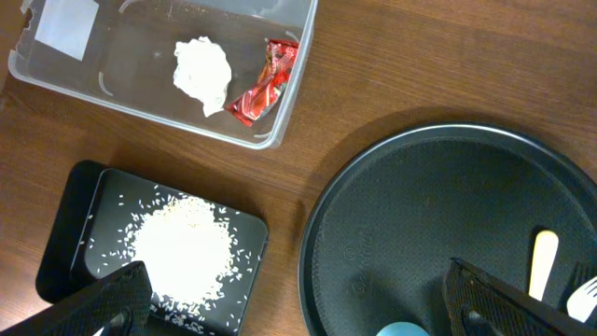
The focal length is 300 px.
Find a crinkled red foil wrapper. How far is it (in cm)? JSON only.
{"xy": [254, 104], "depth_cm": 36.8}
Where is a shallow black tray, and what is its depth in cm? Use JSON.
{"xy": [452, 190], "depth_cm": 36.3}
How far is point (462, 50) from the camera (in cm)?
37.6
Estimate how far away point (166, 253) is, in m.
0.40
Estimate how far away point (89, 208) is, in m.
0.41
